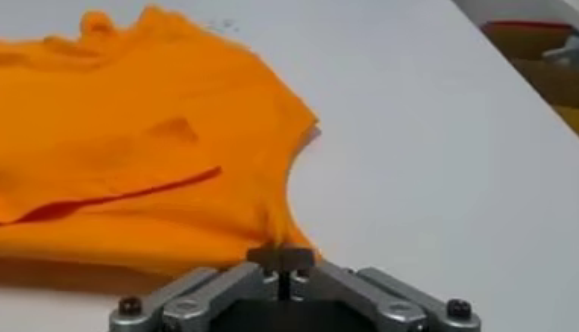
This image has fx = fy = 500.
Input: Camera distance of the point at (31, 138) in centimeters? Answer in a sentence.
Output: Looking through the camera, the point at (31, 138) is about 33.0 centimeters away.
Input: Is the point at (416, 15) nearer the camera than the point at (543, 246) is?
Output: no
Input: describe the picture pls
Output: A gripper is closed on or right at the edge of a rumpled orange garment lying on a pale tabletop.
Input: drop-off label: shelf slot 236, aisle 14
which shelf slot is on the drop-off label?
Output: Slot 236.
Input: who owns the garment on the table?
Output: Can't tell from the photo.
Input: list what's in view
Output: An orange garment, a pale tabletop, a metal gripper, and part of what may be a box at the top right.
Input: Tell me how far into the scene the shirt at (37, 128) sits, measured from the camera. Measure in centimeters. Answer in a sentence.
Output: From the viewpoint of this photo, the shirt at (37, 128) is 34.2 centimeters away.
Input: what is distance of the point at (182, 191) to the camera
Measure in centimeters. Answer in a sentence.
Output: The depth of the point at (182, 191) is 28.5 centimeters.
